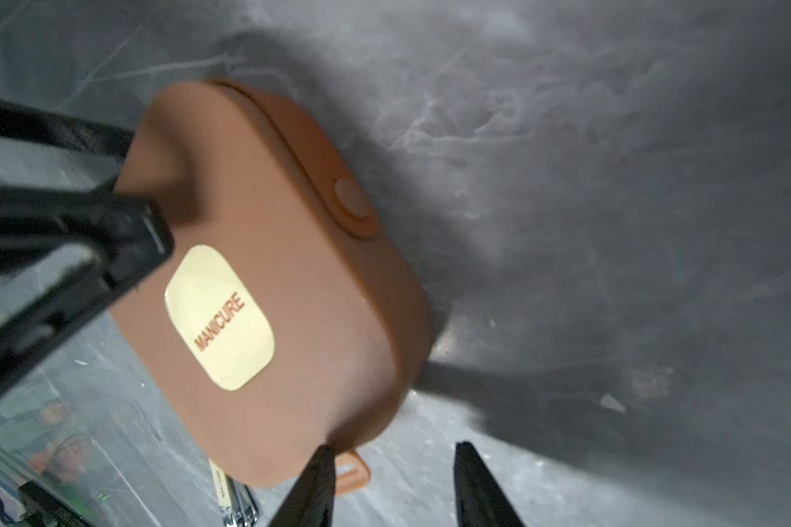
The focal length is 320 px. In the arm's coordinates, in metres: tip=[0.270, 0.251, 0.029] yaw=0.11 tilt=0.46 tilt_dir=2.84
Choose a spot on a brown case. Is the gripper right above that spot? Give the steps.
Brown case: at (244, 173)
Spot straight below the gripper: (406, 418)
Offset right in the image ≈ -0.036 m
Offset up in the image ≈ 0.076 m
Image right, in the arm's axes = (cos(yaw), sin(yaw)) = (cos(0.11), sin(0.11)) = (0.994, 0.110)
Image up, in the arm's axes = (-sin(yaw), cos(yaw)) = (-0.110, 0.994)
Move = offset right × image right + offset up × image up = -0.036 × (0.994, 0.110) + 0.076 × (-0.110, 0.994) = (-0.044, 0.072) m
Goal = tip + move = (0.270, 0.251) + (-0.044, 0.072) = (0.226, 0.323) m
Distance to move = √((-0.044)² + 0.072²) = 0.084 m
Lined up (within 0.02 m)? 0.084 ≥ 0.02, so no
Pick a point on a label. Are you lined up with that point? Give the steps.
Label: at (218, 319)
Spot straight below the gripper: (406, 418)
Offset right in the image ≈ -0.052 m
Offset up in the image ≈ 0.036 m
Image right, in the arm's axes = (cos(yaw), sin(yaw)) = (cos(0.11), sin(0.11)) = (0.994, 0.110)
Image up, in the arm's axes = (-sin(yaw), cos(yaw)) = (-0.110, 0.994)
Move = offset right × image right + offset up × image up = -0.052 × (0.994, 0.110) + 0.036 × (-0.110, 0.994) = (-0.056, 0.030) m
Goal = tip + move = (0.270, 0.251) + (-0.056, 0.030) = (0.214, 0.281) m
Distance to move = √((-0.056)² + 0.030²) = 0.064 m
Lined up (within 0.02 m)? 0.064 ≥ 0.02, so no
